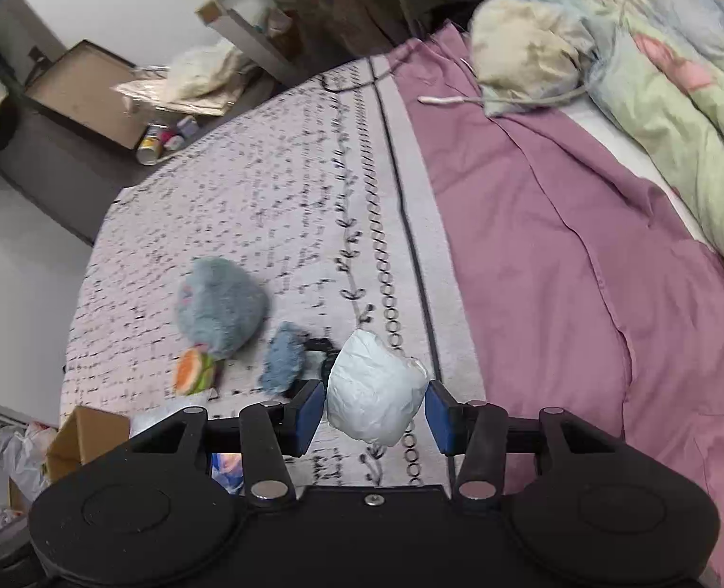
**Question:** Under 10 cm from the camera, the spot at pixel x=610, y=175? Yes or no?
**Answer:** No.

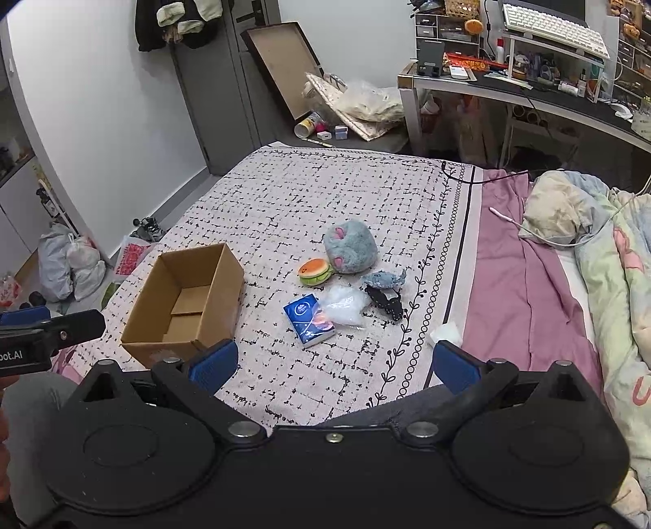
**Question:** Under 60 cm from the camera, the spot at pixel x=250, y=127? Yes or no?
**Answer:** No.

